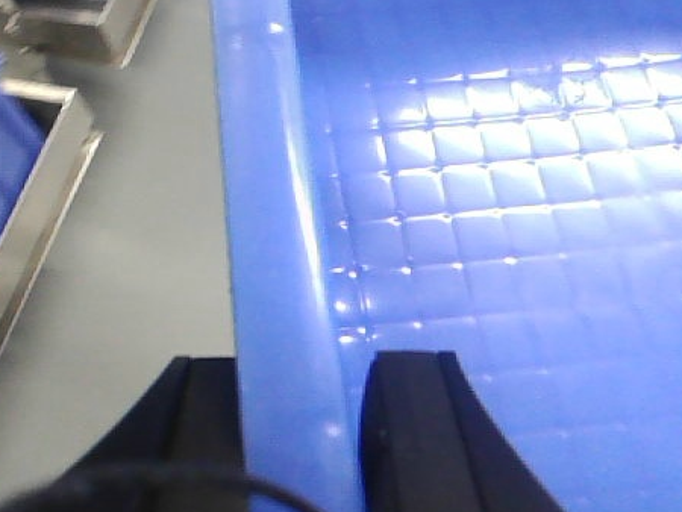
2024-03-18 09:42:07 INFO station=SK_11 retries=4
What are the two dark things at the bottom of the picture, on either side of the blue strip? Black gripper fingers
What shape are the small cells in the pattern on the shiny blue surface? The cells are roughly square.
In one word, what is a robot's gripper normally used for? Grasping
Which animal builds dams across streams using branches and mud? The beaver builds dams from branches and mud.
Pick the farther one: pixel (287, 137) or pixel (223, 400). pixel (287, 137)
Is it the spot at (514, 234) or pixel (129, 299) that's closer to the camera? the spot at (514, 234)
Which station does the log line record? The log line records station SK_11.
